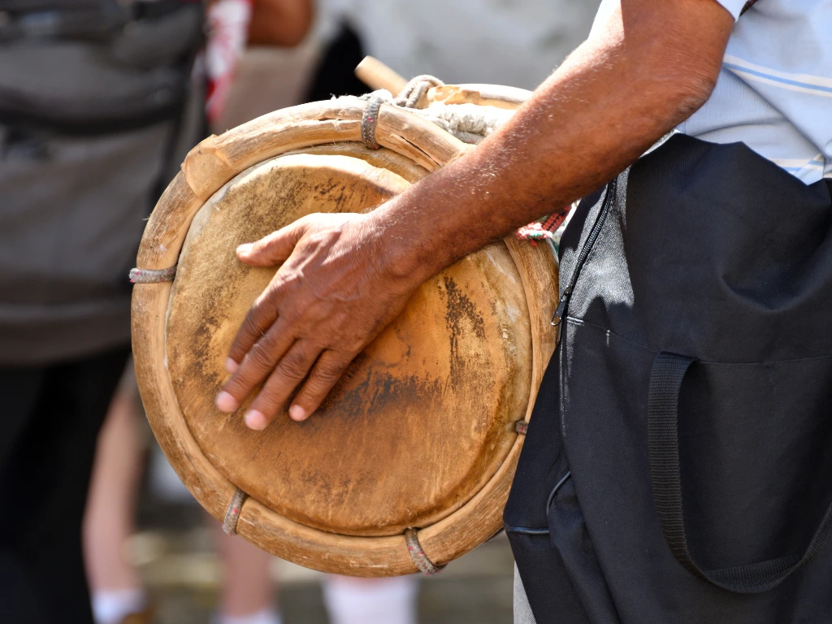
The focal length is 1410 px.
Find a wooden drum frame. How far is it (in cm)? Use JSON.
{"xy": [156, 314], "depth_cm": 108.0}
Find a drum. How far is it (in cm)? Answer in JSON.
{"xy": [395, 392], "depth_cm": 102.6}
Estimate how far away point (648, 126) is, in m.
0.87
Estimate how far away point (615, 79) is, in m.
0.87
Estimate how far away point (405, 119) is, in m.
1.01
